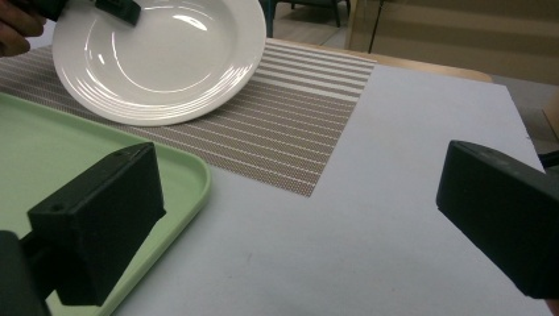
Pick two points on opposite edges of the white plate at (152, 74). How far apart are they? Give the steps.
True size ≈ 19.5 cm
Edges: (56, 63), (257, 63)
Size in the image = 257 - 56 = 201 px
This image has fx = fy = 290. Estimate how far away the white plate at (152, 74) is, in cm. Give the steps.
Depth = focal length × true size / size in the image = 290 × 19.5 / 201 = 28.1 cm
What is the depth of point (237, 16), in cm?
29.8
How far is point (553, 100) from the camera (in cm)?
176.7
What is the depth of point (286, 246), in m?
0.168
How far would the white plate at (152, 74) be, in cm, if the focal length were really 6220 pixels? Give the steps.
Depth = focal length × true size / size in the image = 6220 × 19.5 / 201 = 603.4 cm
